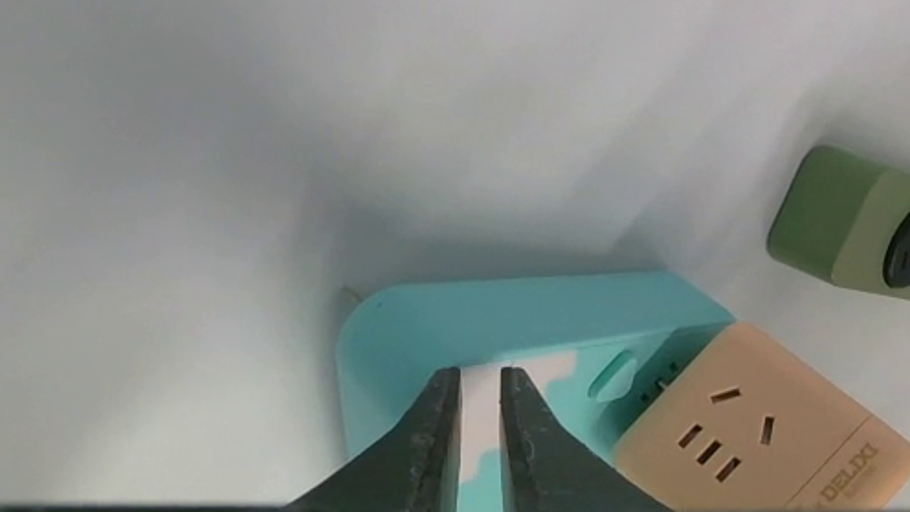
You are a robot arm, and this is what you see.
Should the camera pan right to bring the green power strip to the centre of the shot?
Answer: Yes
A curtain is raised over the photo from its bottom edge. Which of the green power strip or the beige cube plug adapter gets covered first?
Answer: The beige cube plug adapter
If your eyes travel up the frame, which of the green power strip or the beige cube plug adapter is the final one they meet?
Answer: The green power strip
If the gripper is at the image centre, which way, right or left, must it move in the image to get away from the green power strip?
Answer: Left
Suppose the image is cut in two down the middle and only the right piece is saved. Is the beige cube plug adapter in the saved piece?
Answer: Yes
